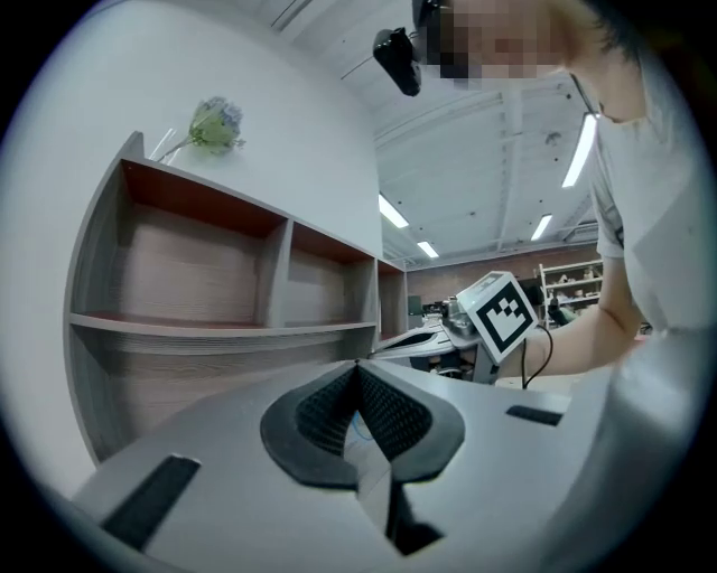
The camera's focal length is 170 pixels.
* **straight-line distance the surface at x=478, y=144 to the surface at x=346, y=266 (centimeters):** 234.5
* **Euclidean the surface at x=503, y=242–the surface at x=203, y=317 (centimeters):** 550.7
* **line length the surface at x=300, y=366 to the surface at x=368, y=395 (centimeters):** 40.5
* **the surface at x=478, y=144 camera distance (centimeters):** 140.6
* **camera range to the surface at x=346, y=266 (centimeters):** 59.9
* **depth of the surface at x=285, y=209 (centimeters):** 45.2
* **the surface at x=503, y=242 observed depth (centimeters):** 360.0
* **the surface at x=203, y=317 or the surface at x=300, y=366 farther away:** surface at x=300, y=366
